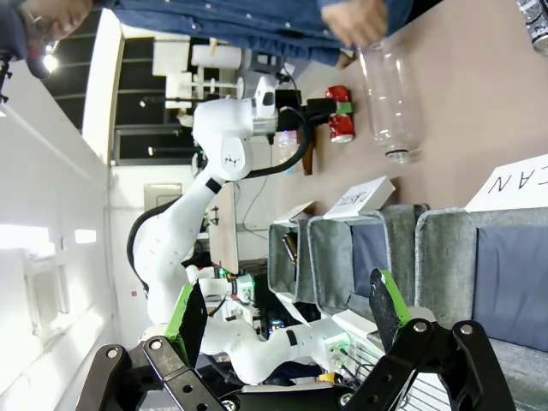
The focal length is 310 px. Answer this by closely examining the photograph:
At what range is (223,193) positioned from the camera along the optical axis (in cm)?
231.7

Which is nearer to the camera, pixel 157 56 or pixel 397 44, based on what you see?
pixel 397 44

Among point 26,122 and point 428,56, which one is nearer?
point 428,56

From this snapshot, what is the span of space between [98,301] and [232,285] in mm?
2949

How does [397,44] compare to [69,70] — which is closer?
[397,44]

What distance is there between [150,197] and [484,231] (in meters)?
5.894

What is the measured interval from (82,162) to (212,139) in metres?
4.056

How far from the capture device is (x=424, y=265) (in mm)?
386

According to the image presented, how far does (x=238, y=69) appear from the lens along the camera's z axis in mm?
5558

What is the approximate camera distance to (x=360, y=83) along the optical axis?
0.656 metres

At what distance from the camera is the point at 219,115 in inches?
24.52

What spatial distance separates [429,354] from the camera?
9.0 cm

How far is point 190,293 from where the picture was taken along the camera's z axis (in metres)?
0.134

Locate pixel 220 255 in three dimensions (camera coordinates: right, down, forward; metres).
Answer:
(-0.471, 0.364, 2.509)

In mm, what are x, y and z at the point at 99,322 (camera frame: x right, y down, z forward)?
(-2513, 1568, 3702)

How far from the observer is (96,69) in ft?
16.969

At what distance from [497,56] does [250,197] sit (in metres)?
2.214

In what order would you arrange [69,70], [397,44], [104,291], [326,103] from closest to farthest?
1. [397,44]
2. [326,103]
3. [104,291]
4. [69,70]

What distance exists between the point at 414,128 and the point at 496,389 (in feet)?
1.695

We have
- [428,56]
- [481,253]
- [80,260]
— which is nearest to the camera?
[481,253]

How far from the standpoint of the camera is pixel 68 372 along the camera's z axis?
2296mm

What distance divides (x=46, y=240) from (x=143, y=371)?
3.253 m

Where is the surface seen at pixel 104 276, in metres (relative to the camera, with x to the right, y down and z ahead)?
(-2.757, 1.043, 4.337)
